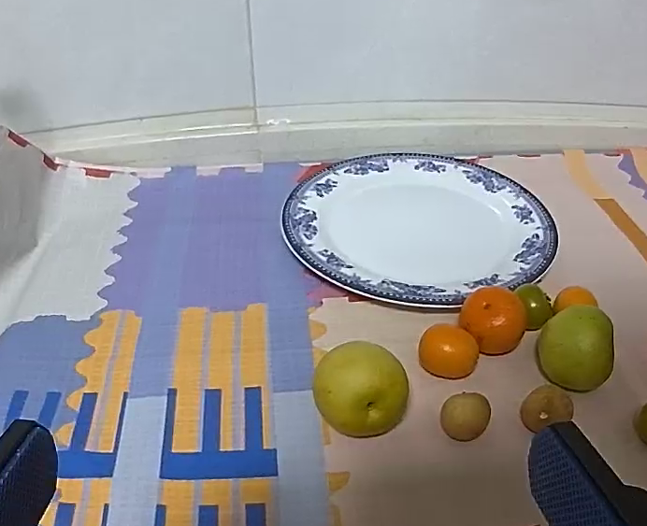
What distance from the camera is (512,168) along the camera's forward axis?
53.1 centimetres

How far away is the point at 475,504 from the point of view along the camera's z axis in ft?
0.855

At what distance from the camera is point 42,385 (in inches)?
12.67

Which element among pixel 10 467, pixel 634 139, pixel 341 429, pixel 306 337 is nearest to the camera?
pixel 10 467

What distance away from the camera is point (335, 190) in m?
0.494

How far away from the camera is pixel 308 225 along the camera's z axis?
1.463 ft

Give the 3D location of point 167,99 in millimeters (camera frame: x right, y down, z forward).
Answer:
(-143, -152, 503)

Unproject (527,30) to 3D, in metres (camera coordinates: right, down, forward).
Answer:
(0.197, -0.221, 0.493)

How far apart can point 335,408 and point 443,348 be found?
0.256 feet

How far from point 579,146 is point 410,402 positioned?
14.93 inches

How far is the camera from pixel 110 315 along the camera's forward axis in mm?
378

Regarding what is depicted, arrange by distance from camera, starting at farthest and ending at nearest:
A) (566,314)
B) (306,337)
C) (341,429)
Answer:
(306,337), (566,314), (341,429)

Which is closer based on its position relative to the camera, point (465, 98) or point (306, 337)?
point (306, 337)

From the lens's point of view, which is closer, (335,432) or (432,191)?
(335,432)

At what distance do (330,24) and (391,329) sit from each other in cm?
27.8

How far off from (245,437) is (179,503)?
0.052 meters

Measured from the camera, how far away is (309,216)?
0.459 meters

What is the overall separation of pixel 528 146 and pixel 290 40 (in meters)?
0.258

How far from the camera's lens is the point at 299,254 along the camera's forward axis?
406 mm

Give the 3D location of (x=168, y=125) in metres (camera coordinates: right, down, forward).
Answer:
(-0.145, -0.130, 0.517)

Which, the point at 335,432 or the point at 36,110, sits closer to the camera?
the point at 335,432

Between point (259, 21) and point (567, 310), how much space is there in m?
0.347

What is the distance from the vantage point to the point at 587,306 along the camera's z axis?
0.312 meters
